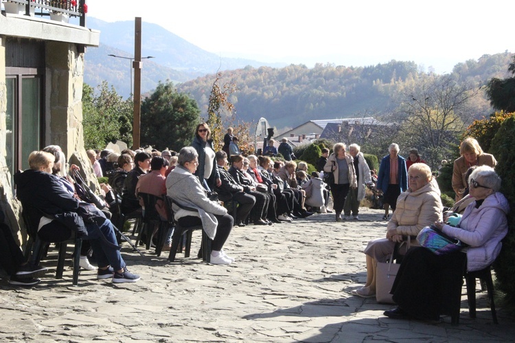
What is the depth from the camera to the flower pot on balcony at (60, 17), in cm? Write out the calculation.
Edges: (49, 15), (69, 18)
Actual size parallel to the image plane ≈ 28.4 cm
Size in pixels = √((69 − 49)² + (18 − 15)²) = 20 px
Focal length ≈ 710 px
Distance from the camera = focal length × actual size / size in pixels = 710 × 28.4 / 20 = 1008.2 cm
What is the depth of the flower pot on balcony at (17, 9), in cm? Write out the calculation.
Edges: (4, 7), (34, 7)
Actual size parallel to the image plane ≈ 37.2 cm
Size in pixels = 34 − 4 = 30 px
Distance from the camera = focal length × actual size / size in pixels = 710 × 37.2 / 30 = 880.4 cm
